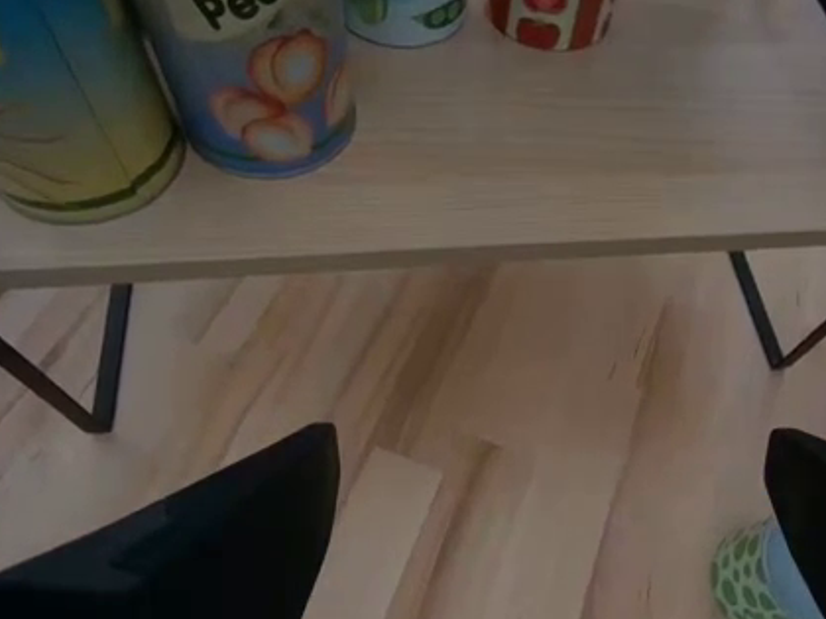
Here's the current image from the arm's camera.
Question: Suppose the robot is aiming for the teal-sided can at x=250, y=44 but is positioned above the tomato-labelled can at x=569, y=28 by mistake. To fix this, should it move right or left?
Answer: left

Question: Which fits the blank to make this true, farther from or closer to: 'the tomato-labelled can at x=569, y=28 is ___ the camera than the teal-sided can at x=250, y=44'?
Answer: farther from

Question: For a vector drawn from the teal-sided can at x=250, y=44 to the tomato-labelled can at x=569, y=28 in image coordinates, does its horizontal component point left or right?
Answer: right

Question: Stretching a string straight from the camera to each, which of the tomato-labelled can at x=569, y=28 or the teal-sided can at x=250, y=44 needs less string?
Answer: the teal-sided can

